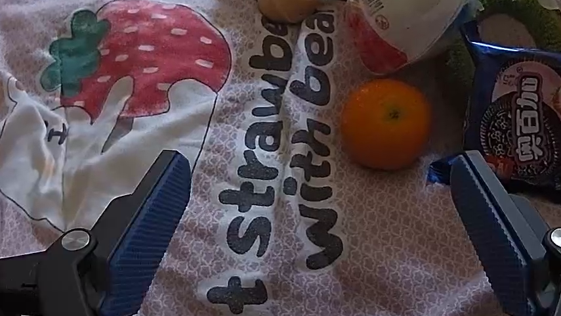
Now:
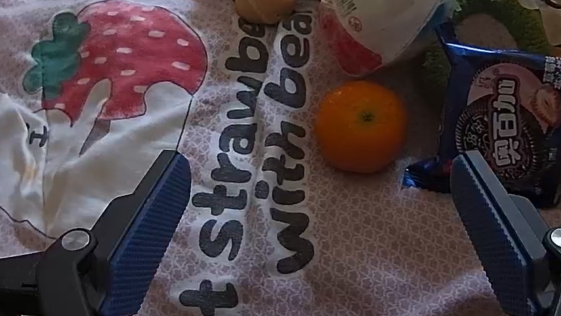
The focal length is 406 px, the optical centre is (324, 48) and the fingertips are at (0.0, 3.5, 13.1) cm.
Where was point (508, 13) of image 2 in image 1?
[528, 13]
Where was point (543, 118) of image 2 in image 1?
out of view
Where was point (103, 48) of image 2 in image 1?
[124, 45]
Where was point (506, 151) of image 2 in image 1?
[529, 147]
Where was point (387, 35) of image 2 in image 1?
[412, 34]
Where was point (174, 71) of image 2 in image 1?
[198, 69]
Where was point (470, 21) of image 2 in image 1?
[490, 21]
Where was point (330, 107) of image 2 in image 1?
[356, 104]
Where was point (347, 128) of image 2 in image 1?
[373, 125]
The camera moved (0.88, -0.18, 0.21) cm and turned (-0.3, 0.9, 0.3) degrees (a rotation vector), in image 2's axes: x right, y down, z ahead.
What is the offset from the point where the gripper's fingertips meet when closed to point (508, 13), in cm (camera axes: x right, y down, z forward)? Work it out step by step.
Same point in image 1: (528, 13)
Lens distortion: too large to triangulate
Estimated depth ≈ 16.3 cm
Right of the camera ≈ 8.0 cm
Down from the camera ≈ -1.5 cm
From the fingertips = (right, down, depth) − fingertips = (8.0, -1.5, 16.3) − (0.0, 3.5, 13.1) = (8.0, -5.0, 3.2) cm
Would the fingertips close on that exact spot? no
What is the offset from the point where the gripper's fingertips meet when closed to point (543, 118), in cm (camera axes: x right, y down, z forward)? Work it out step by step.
Same point in image 1: out of view, so can't triangulate
Estimated depth ≈ 14.0 cm
Right of the camera ≈ 8.5 cm
Down from the camera ≈ 2.7 cm
From the fingertips = (right, down, depth) − fingertips = (8.5, 2.7, 14.0) − (0.0, 3.5, 13.1) = (8.5, -0.8, 0.9) cm
Would the fingertips close on that exact spot? no
